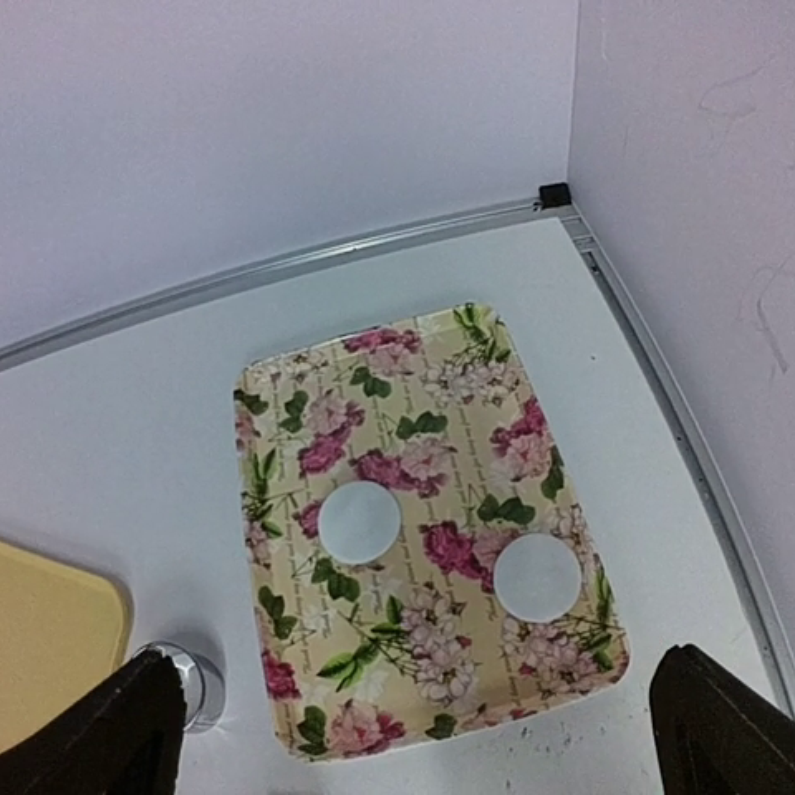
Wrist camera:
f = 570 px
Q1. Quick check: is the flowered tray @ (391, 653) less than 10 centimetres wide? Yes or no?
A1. no

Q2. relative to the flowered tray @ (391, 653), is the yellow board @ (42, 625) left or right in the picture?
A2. left

